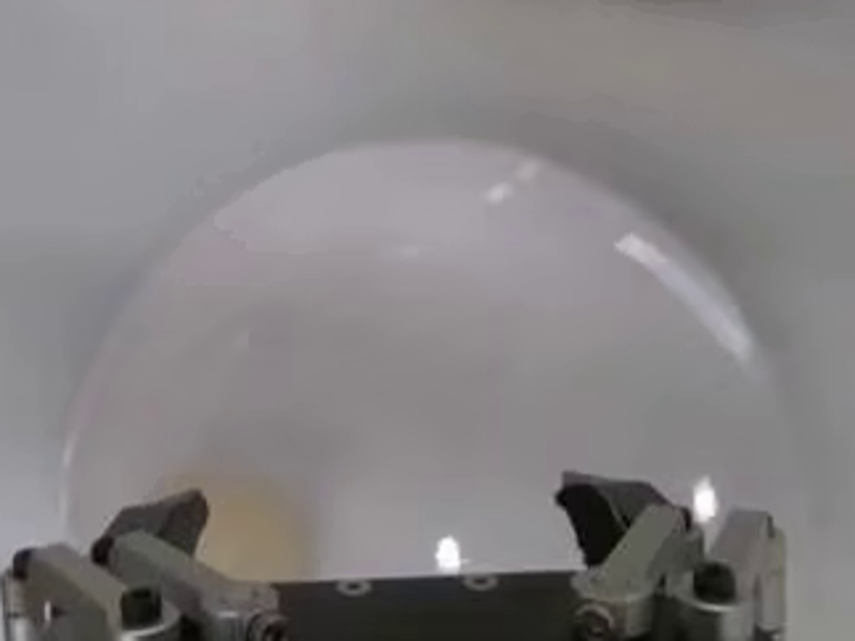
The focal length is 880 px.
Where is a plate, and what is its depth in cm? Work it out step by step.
Pixel: (414, 297)
Edge pixels: (90, 371), (754, 343)
Span in the image = sqrt((754 - 90)^2 + (371 - 343)^2) = 665 px
Physical span: about 29.7 cm
Distance from the camera = focal length * physical span / span in the image = 880 * 29.7 / 665 = 39.3 cm
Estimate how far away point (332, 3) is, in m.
0.406
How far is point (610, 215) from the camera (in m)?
0.392
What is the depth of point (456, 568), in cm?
38.8
